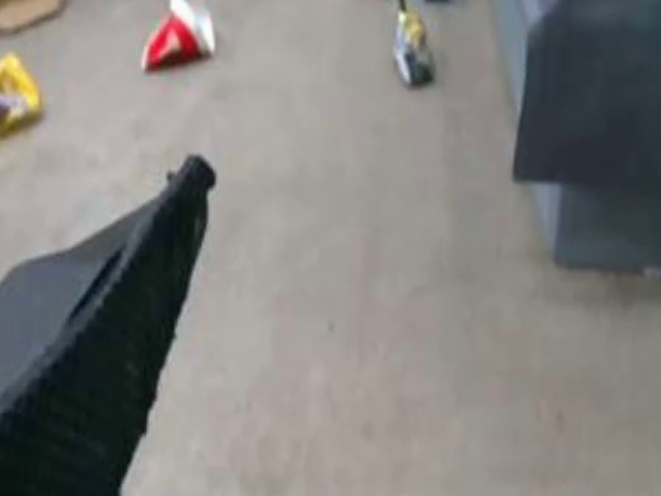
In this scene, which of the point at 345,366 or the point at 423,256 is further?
the point at 423,256

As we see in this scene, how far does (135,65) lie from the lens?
4.031 ft

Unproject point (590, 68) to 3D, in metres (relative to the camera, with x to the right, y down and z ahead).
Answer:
(0.245, -0.127, 0.644)

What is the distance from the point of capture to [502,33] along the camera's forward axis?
3.819ft

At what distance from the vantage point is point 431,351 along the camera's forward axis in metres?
0.709

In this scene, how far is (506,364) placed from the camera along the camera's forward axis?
2.254ft

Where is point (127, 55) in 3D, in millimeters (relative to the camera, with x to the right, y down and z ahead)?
(-328, -240, 1258)

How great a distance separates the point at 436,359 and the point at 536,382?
0.322 feet

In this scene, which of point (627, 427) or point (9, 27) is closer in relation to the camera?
point (627, 427)

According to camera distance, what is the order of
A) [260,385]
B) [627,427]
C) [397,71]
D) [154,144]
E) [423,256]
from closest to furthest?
[627,427] < [260,385] < [423,256] < [154,144] < [397,71]

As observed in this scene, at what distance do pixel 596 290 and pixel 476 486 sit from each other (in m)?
0.266

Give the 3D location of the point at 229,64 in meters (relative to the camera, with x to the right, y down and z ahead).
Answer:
(-0.160, -0.228, 1.226)

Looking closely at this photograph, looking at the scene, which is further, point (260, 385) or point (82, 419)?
point (260, 385)

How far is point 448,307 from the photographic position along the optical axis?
0.756 metres

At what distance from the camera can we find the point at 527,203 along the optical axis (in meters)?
0.891

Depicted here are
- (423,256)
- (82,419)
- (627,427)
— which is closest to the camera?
(82,419)

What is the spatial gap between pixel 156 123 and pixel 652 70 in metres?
0.707

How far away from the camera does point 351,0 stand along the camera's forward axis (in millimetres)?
1449

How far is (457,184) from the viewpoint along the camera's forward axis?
3.067ft

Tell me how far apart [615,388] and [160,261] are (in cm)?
62.9

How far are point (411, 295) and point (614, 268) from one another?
233mm

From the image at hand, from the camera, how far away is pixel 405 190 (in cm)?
92.8

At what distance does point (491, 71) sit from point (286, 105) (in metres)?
0.354
